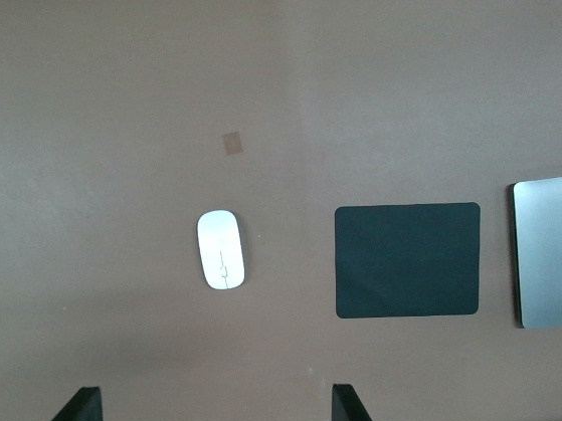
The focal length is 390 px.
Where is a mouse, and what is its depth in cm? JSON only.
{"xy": [218, 235], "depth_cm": 55.2}
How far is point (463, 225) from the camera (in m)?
0.55
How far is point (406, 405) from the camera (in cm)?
57.5
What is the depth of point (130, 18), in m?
0.54
